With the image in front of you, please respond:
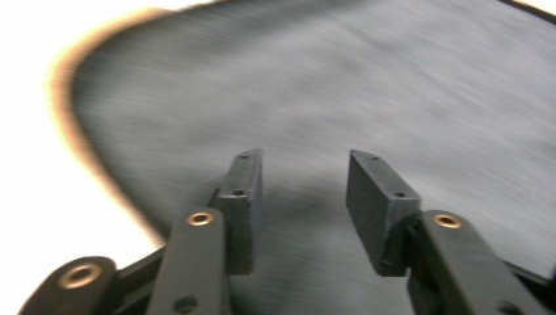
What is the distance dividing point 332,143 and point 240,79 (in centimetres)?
6.8

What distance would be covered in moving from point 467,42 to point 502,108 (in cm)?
7.8

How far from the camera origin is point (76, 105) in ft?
0.473

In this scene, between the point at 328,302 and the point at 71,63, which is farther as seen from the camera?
the point at 71,63

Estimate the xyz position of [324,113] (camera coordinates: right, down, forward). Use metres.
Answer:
(0.027, -0.026, 0.168)

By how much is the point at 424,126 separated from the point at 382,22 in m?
0.113

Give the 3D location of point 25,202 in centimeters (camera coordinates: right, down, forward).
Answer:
(-10.2, 1.8, 11.4)

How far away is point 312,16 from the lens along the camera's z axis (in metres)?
0.217

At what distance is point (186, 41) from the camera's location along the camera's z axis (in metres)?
0.185

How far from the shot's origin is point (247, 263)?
0.076 meters

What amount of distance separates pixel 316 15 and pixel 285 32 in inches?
1.41

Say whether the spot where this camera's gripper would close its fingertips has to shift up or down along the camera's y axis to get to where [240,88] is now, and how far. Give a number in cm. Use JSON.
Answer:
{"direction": "up", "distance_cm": 4.9}

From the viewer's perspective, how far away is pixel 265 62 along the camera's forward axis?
0.185 metres

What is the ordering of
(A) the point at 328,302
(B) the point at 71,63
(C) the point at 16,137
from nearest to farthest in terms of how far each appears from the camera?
1. (A) the point at 328,302
2. (C) the point at 16,137
3. (B) the point at 71,63

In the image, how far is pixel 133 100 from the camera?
15.1cm

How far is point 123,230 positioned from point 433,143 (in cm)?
16.7

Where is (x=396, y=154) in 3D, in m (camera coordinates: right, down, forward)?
(0.066, -0.002, 0.158)

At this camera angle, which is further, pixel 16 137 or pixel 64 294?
pixel 16 137

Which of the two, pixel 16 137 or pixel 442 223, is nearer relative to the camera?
pixel 442 223

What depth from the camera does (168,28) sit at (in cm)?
19.0

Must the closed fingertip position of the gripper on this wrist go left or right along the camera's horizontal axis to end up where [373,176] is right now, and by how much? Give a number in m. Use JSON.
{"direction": "right", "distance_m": 0.019}

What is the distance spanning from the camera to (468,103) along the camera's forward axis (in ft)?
0.637

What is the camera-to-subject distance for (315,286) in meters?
0.099

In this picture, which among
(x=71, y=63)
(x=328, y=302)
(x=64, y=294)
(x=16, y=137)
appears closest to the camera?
(x=64, y=294)

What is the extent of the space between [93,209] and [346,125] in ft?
0.433

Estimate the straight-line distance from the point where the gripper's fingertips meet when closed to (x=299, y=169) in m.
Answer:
0.028

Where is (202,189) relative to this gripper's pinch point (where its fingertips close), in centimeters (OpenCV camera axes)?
(-4.0, 0.5, 0.2)
